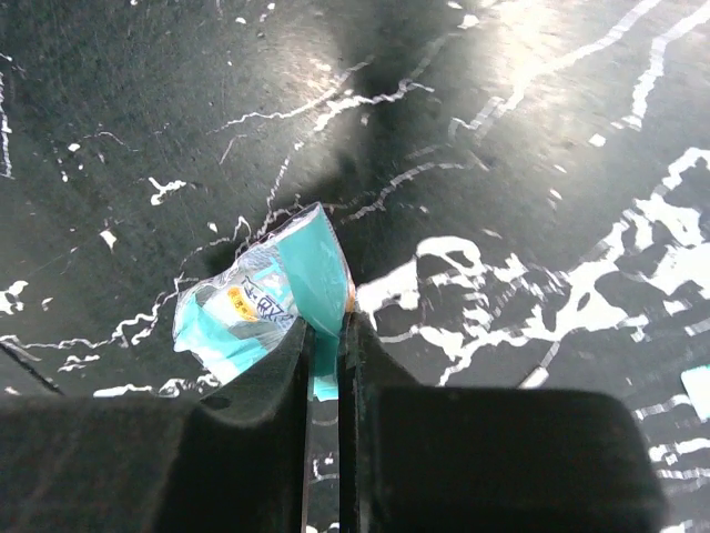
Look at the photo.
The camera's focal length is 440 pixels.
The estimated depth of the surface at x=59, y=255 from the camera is 6.7 inches.
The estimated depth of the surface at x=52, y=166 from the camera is 5.8 inches.
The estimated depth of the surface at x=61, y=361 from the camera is 8.1 inches.
